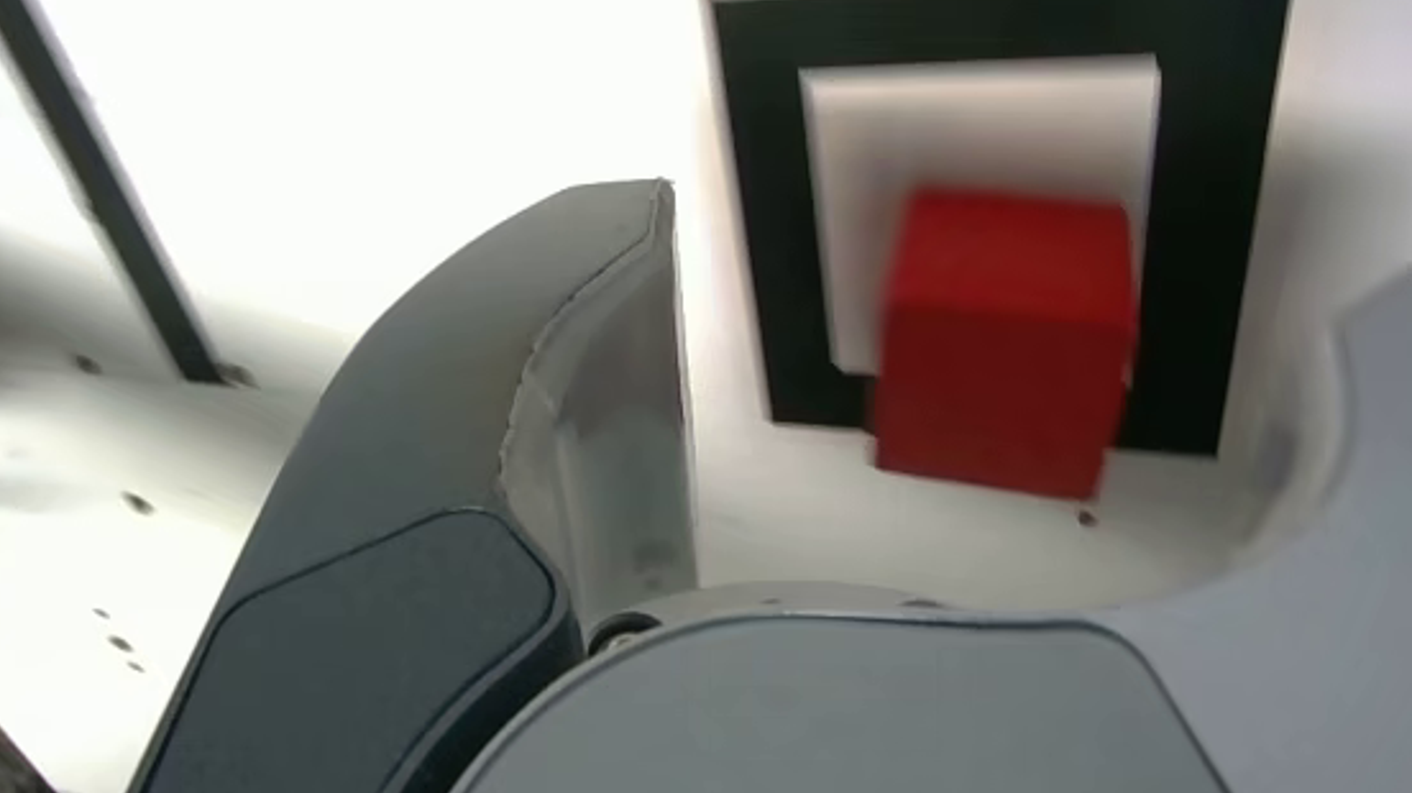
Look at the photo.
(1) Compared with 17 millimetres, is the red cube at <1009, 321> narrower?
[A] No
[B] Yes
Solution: [A]
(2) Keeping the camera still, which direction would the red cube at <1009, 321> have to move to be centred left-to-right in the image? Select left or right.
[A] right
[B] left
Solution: [B]
